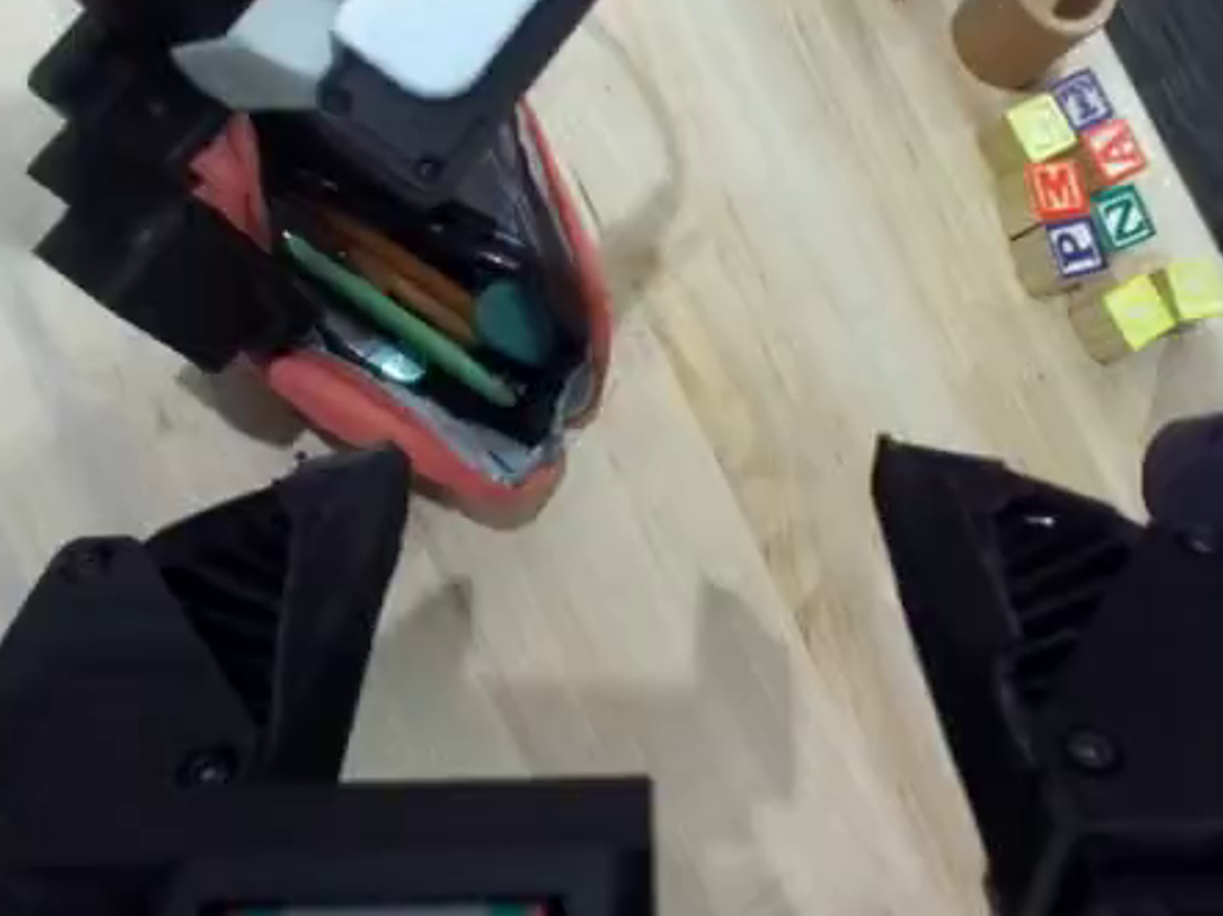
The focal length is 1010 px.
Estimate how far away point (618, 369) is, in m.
0.471
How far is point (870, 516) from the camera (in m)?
0.487
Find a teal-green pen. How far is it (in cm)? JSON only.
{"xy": [388, 316], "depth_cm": 41.4}
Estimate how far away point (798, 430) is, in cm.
48.6
